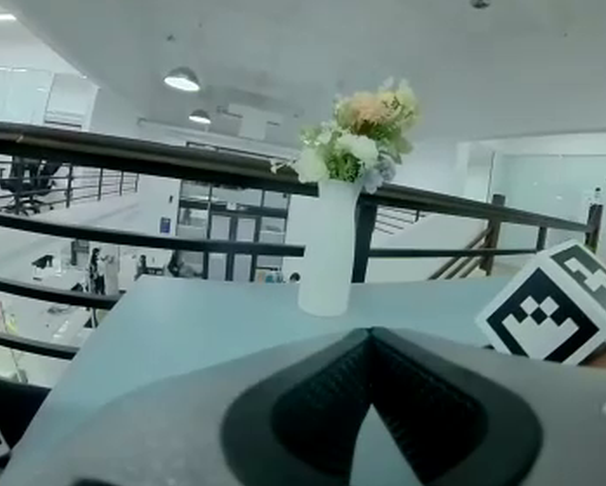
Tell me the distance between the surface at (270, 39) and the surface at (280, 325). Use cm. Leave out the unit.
459.9
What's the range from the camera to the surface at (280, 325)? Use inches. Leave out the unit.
16.4
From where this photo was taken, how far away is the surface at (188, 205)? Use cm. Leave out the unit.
694.8
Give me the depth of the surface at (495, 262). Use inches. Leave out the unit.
137.0
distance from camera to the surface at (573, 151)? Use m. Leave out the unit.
2.875
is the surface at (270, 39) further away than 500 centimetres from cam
no
